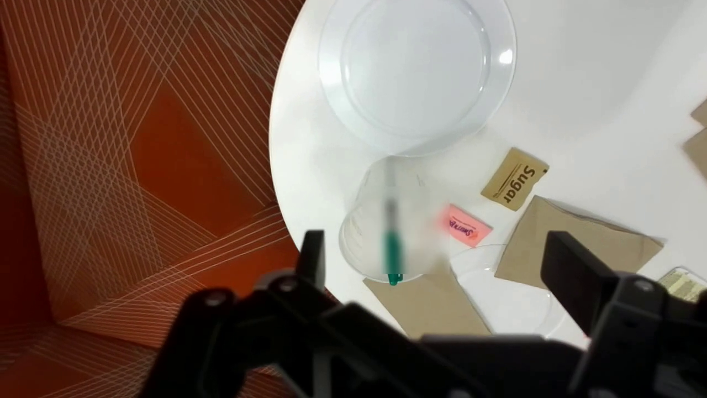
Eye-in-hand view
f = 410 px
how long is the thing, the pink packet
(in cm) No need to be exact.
5 cm

